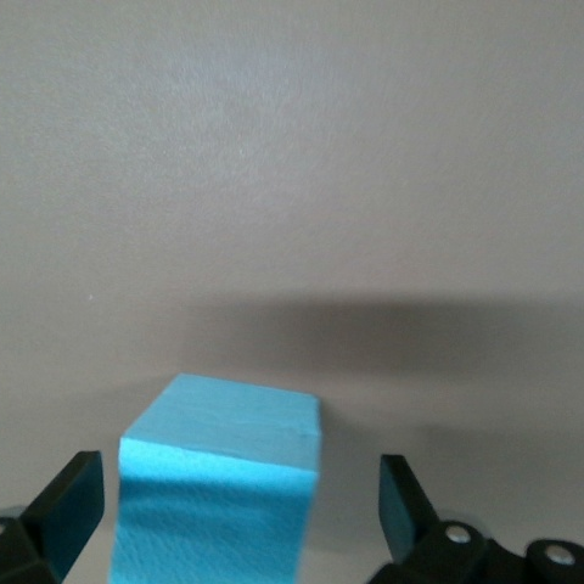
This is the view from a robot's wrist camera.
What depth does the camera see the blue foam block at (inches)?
5.4 in.
